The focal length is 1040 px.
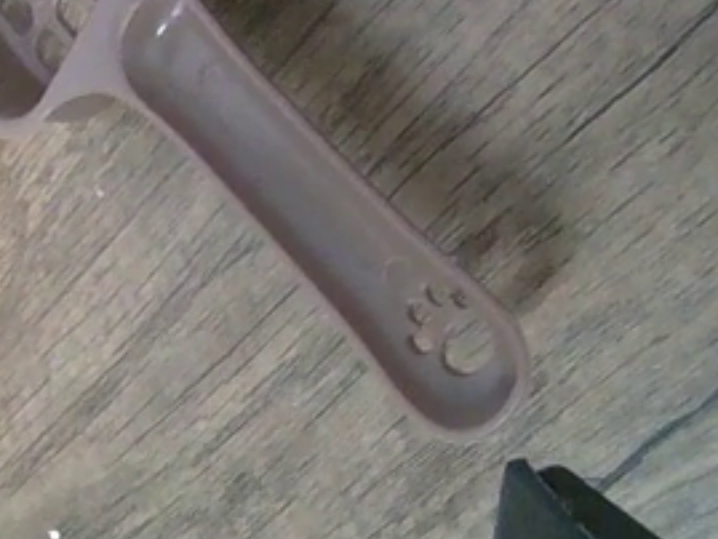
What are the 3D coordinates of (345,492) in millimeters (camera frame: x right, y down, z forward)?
(-3, 40, 195)

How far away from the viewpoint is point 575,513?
8.4cm

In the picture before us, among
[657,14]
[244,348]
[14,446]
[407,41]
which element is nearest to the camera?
[657,14]

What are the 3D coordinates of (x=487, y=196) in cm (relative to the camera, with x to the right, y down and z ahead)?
(2.0, -1.2, 17.3)

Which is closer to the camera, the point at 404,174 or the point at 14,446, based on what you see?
the point at 404,174

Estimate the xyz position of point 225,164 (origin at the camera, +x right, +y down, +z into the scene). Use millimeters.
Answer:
(-23, -18, 175)

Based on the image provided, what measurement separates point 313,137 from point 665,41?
2.12 inches

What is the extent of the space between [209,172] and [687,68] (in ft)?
0.245

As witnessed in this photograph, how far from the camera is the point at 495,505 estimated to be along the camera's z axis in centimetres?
17.9

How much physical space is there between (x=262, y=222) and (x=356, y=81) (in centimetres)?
3.3

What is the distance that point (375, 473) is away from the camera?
0.191 m

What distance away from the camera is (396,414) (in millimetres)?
187

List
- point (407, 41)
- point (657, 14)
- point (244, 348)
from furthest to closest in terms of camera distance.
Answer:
point (244, 348), point (407, 41), point (657, 14)

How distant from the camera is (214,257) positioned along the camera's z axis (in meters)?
0.205

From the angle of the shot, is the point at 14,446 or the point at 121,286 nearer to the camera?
the point at 121,286

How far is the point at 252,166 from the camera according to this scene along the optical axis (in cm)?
17.4

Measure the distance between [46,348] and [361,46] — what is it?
10.7cm

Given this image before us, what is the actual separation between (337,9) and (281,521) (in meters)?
0.097

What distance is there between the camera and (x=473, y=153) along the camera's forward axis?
173mm

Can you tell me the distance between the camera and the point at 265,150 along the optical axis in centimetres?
17.5

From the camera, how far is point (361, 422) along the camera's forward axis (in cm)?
19.1
